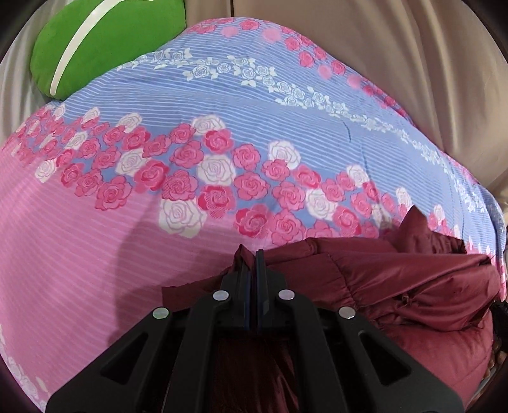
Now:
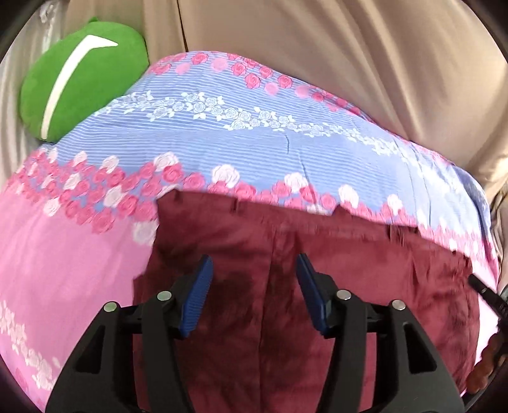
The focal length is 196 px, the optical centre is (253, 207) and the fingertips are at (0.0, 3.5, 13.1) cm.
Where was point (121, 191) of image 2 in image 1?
[142, 156]
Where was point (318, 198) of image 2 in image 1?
[380, 197]
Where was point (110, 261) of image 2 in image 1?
[121, 251]
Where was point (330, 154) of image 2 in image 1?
[388, 151]
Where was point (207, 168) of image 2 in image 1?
[262, 141]
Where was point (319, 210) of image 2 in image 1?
[382, 211]
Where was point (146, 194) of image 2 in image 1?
[180, 163]
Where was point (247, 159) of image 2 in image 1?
[308, 140]
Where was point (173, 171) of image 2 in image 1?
[219, 138]
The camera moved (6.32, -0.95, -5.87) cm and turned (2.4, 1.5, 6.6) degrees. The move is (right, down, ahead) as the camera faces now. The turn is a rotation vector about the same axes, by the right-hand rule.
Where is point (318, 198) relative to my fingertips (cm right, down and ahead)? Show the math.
Same point in image 1: (380, 197)
Lens distortion: too large to triangulate
Estimated depth ≈ 28.7 cm
Right of the camera ≈ 10.0 cm
Down from the camera ≈ -1.3 cm
Offset = (right, down, depth) - fingertips = (10.0, -1.3, 28.7) - (0.0, 3.5, 13.1) = (10.0, -4.8, 15.6) cm
If I closed now, would that point be between the fingertips? no
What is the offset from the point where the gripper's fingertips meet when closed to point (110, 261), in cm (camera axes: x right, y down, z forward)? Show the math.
Same point in image 1: (121, 251)
Lens distortion: too large to triangulate
Estimated depth ≈ 16.7 cm
Right of the camera ≈ -15.6 cm
Down from the camera ≈ 5.9 cm
Offset = (right, down, depth) - fingertips = (-15.6, 5.9, 16.7) - (0.0, 3.5, 13.1) = (-15.6, 2.4, 3.6) cm
If I closed now, would that point be between the fingertips? no
